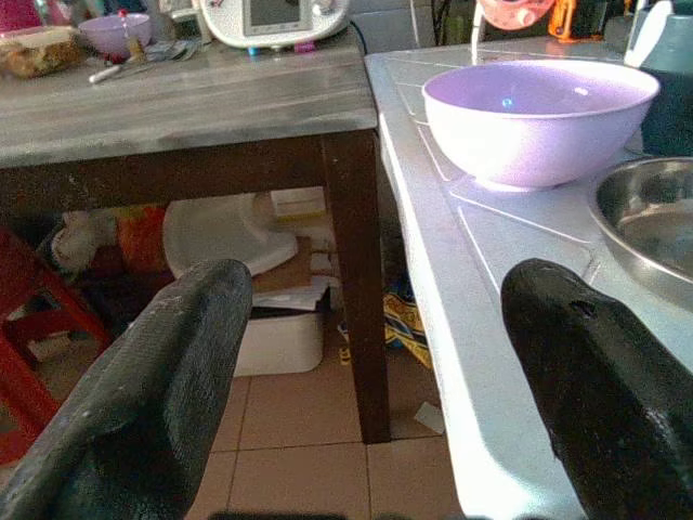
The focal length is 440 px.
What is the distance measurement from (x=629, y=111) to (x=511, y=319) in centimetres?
19.8

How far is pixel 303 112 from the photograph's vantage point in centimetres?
48.8

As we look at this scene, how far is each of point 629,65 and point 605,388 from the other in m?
0.327

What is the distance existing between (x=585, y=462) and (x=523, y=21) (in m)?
0.765

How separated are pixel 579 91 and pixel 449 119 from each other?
0.120 metres

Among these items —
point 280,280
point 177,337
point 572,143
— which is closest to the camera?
point 177,337

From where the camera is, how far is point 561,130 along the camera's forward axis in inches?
9.18

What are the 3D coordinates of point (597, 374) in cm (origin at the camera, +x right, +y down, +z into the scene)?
(3.8, 1.8, 6.7)

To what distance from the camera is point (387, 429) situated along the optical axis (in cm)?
87.4

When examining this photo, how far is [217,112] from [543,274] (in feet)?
1.644

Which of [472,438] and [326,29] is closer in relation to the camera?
[472,438]

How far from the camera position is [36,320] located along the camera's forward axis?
3.350ft

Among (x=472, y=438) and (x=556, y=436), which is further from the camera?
(x=472, y=438)

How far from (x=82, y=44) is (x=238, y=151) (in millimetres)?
607

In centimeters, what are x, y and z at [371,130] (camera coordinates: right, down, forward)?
(2.7, -14.0, 48.4)

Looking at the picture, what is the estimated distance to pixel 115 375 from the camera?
61 mm

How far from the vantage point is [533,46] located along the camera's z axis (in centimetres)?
65.9

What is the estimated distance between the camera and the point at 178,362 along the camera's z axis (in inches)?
2.54

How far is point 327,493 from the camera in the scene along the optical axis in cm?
83.3

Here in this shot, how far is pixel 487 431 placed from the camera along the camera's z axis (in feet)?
0.499

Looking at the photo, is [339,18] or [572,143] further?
[339,18]

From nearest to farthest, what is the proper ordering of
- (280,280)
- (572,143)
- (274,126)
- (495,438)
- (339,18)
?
(495,438), (572,143), (274,126), (339,18), (280,280)

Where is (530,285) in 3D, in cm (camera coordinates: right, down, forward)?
(3.7, 0.6, 9.0)
